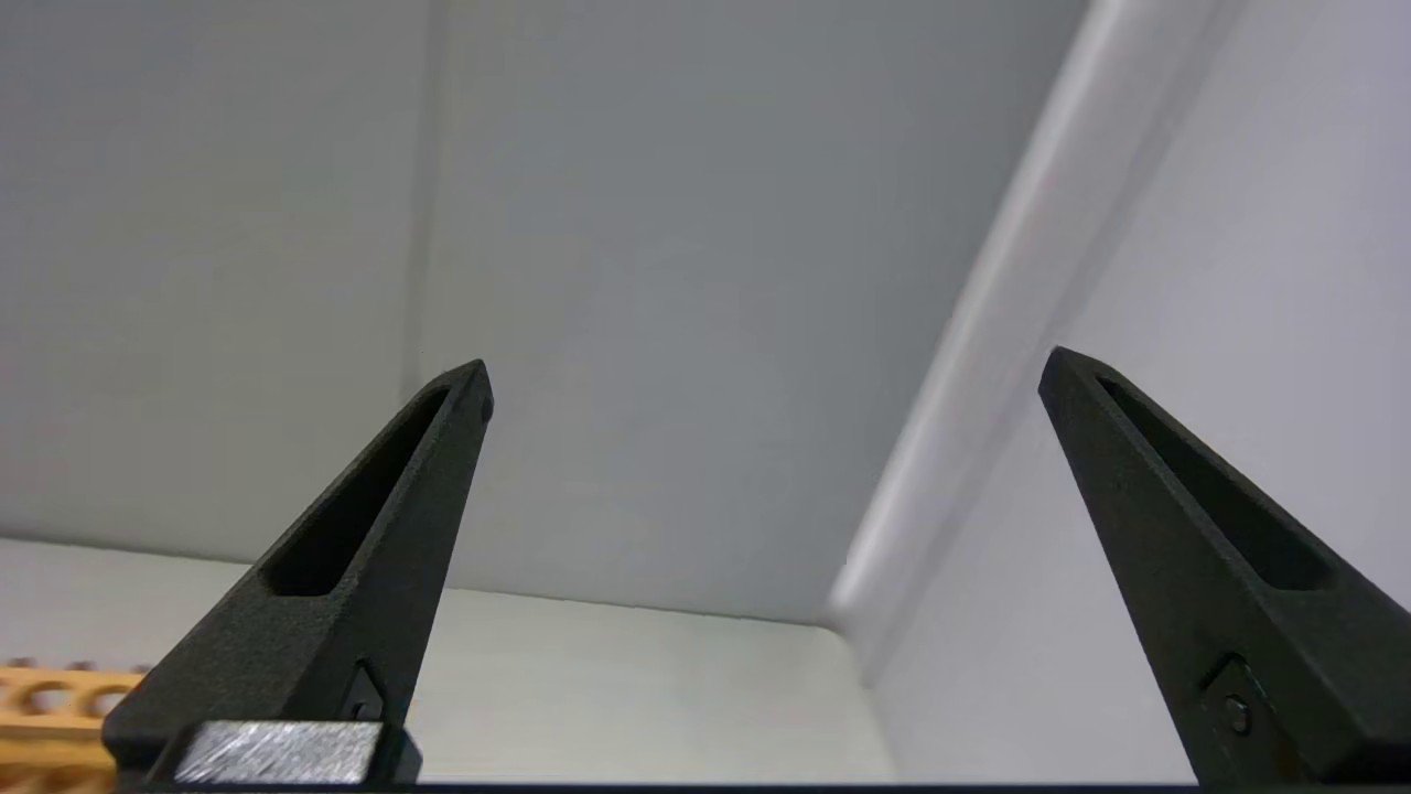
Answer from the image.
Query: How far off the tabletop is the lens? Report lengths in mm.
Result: Around 487 millimeters
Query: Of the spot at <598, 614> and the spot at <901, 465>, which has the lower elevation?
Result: The spot at <598, 614>
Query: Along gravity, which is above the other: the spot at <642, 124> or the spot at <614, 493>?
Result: The spot at <642, 124>
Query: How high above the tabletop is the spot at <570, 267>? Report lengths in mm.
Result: Around 314 millimeters
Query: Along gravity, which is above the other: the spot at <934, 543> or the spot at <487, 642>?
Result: The spot at <934, 543>
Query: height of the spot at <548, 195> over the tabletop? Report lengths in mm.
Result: Around 360 millimeters
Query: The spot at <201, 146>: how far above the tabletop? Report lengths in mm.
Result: Around 342 millimeters
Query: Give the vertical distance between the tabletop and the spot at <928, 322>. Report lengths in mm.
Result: Around 329 millimeters
